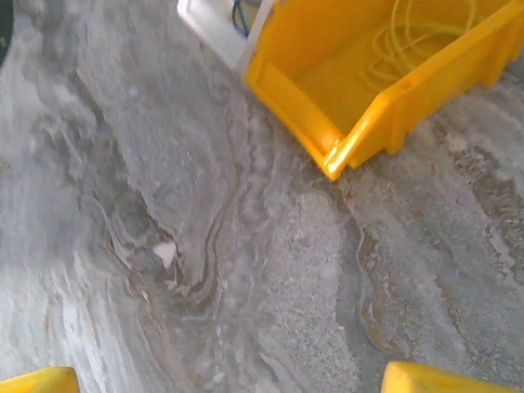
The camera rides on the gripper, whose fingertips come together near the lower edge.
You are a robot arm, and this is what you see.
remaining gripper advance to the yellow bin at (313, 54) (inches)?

About 12.3 in.

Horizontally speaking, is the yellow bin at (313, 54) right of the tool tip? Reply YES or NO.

YES.

